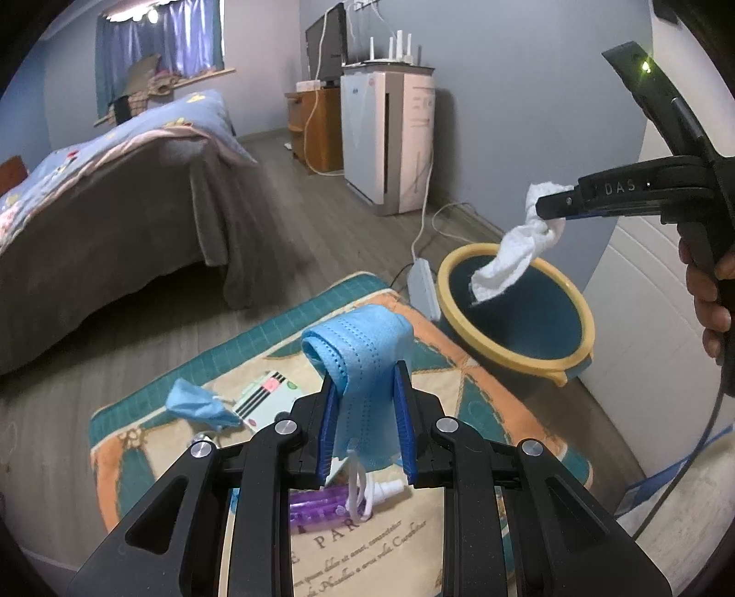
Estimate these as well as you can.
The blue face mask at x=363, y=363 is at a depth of 111 mm.
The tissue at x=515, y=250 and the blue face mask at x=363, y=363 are 132 mm apart.
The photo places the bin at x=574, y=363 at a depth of 270 mm.
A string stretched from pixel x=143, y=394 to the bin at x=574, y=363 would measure 541 mm.
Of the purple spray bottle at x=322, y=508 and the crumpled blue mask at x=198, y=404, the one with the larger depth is the crumpled blue mask.
